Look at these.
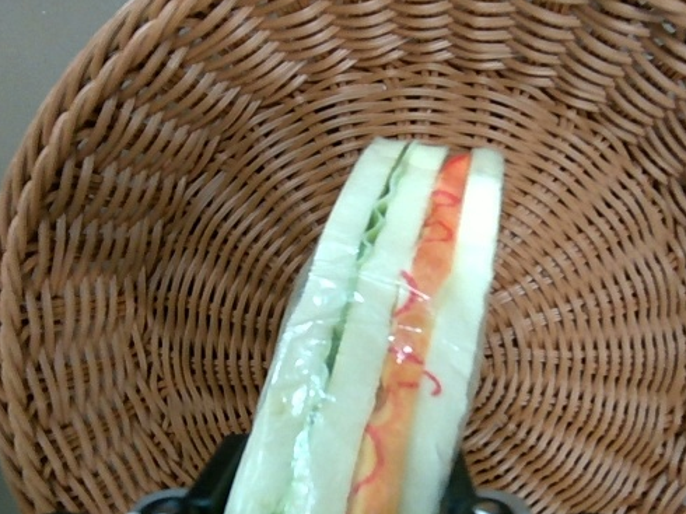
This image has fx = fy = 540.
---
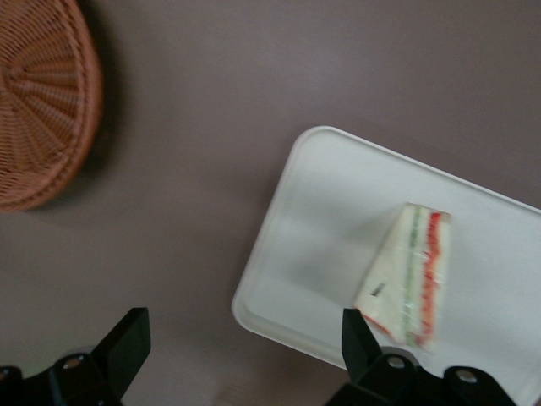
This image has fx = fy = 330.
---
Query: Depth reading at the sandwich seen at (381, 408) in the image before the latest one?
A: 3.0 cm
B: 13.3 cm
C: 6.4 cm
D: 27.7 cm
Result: B: 13.3 cm
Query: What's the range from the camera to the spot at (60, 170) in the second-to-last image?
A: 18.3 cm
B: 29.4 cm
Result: A: 18.3 cm
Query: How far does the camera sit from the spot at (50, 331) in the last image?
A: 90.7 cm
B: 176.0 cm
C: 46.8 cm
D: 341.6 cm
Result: C: 46.8 cm
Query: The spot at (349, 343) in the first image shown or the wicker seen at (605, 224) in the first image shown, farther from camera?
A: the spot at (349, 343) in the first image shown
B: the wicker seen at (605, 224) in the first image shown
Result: B: the wicker seen at (605, 224) in the first image shown
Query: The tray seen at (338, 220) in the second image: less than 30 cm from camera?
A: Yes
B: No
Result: B: No
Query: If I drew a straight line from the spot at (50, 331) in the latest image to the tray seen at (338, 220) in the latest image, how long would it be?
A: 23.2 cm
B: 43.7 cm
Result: B: 43.7 cm
